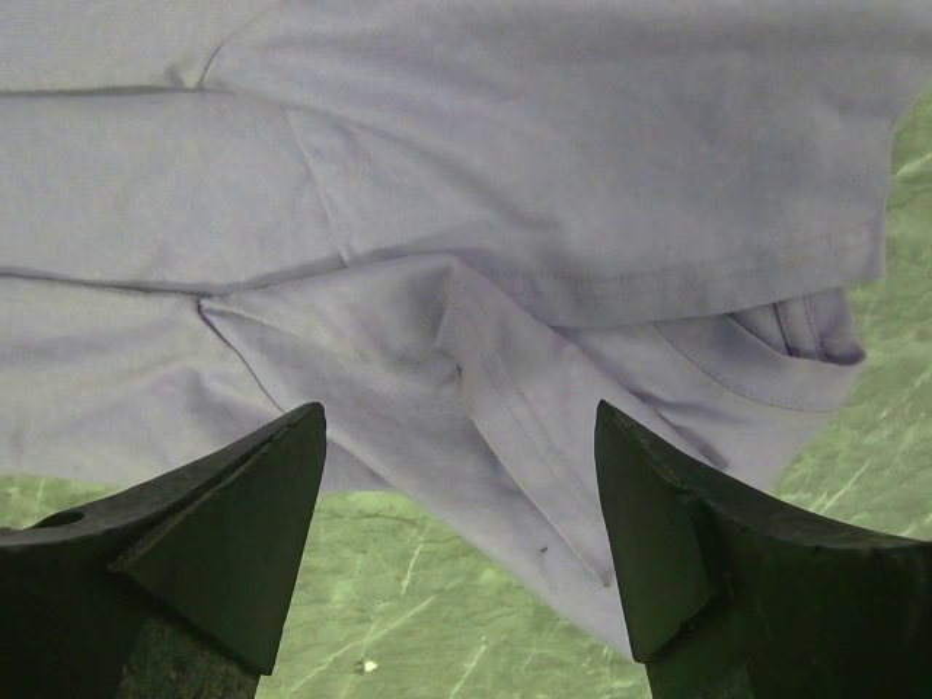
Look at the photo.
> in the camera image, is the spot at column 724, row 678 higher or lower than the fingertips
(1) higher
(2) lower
2
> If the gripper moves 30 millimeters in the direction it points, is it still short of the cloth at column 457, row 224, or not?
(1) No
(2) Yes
2
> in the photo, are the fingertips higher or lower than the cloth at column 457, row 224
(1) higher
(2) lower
2
